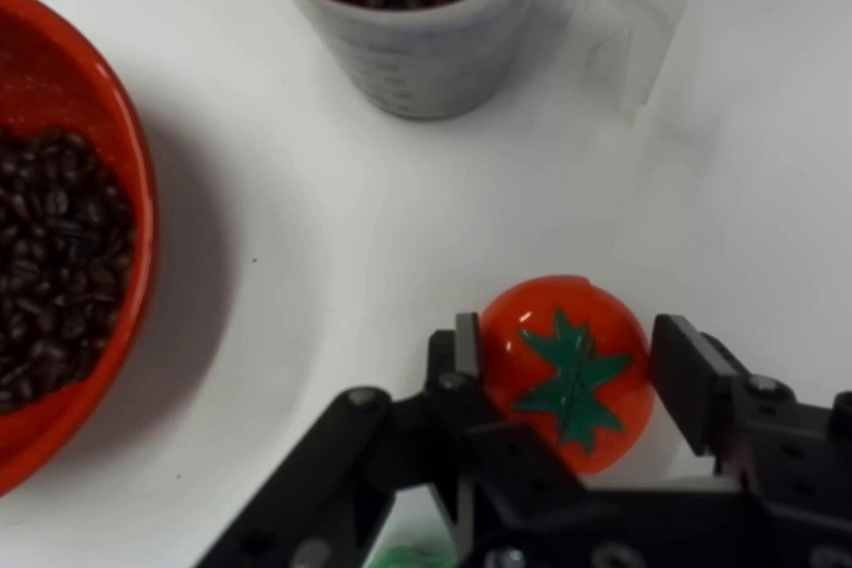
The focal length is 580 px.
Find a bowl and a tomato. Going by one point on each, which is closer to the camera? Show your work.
Bowl: at (36, 81), depth ~ 20.1 cm
Tomato: at (562, 336), depth ~ 16.6 cm
Compare the depths: 16.6 < 20.1
Closer: tomato
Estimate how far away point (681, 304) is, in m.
0.20
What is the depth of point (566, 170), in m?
0.21
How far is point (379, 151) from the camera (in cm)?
21.5
